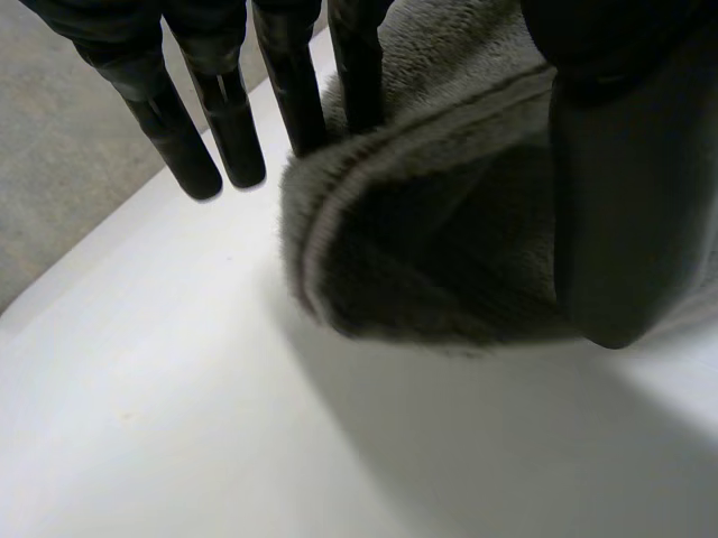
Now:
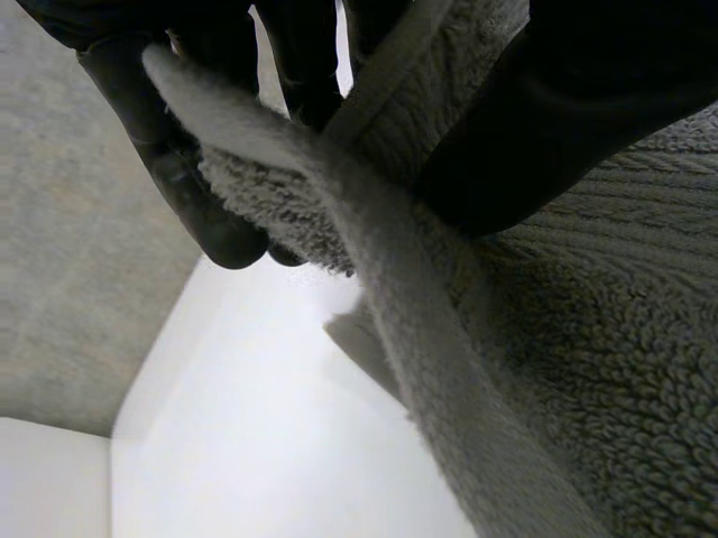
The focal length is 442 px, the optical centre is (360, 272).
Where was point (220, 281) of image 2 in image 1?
[135, 221]
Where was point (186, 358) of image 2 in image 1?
[83, 275]
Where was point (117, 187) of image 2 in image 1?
[74, 107]
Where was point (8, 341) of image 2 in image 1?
out of view
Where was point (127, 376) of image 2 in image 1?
[30, 274]
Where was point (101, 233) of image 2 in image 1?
[46, 142]
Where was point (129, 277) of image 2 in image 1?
[60, 189]
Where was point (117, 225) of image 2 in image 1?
[63, 140]
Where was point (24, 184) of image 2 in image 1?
out of view
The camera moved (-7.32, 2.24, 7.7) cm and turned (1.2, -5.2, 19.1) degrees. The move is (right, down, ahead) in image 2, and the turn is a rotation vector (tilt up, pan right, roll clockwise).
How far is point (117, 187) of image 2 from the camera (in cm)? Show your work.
In image 1: (74, 107)
Lens distortion: small
Without the rotation = (74, 107) rotated by (-1.2, 5.2, -19.1) degrees = (95, 216)
Shift in y = 216 - 187 = 29 px
Pixels from centre = 216 - 272 = -56 px
Depth = (focal length * move down - pixels from centre * move ahead) / shift = (442 * 2.24 - (-56) * 7.7) / 29 = (990.08 - (-431.2)) / 29 = 1421.28 / 29 = 49.0 cm
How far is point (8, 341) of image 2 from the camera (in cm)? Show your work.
In image 1: out of view, so can't triangulate
Estimated depth: about 48.2 cm
